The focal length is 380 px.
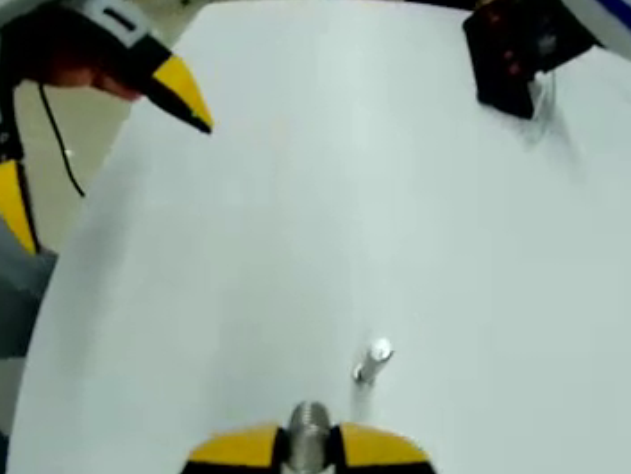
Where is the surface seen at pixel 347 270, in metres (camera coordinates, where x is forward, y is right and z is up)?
(0.257, 0.022, -0.023)

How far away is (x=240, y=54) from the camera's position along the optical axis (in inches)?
16.64

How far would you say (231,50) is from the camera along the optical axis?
0.430 metres

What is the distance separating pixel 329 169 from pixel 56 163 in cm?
174.6

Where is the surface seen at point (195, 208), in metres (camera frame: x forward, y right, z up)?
(0.289, -0.095, 0.023)

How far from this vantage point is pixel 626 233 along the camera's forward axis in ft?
0.890

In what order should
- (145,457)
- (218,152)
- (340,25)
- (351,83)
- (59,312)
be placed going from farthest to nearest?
(340,25), (351,83), (218,152), (59,312), (145,457)

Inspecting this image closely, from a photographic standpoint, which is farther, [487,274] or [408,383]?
[487,274]

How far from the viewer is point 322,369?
220 mm

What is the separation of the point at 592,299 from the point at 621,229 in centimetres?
9.9

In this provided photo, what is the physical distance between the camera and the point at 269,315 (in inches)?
9.45

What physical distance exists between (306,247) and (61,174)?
1.680m

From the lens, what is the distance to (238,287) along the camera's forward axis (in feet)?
0.825

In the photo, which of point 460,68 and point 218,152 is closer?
point 218,152

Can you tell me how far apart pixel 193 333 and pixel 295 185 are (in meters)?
0.140

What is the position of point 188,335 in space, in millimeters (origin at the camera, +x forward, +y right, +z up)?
(232, -84, -64)

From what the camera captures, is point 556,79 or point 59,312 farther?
point 556,79

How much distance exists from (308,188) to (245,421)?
18.0 centimetres

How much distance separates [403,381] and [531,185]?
0.709 feet

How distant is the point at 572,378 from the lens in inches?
8.11

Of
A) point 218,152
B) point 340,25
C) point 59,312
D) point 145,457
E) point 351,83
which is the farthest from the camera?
point 340,25

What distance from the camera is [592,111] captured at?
1.227 feet

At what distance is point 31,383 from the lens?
0.206 metres
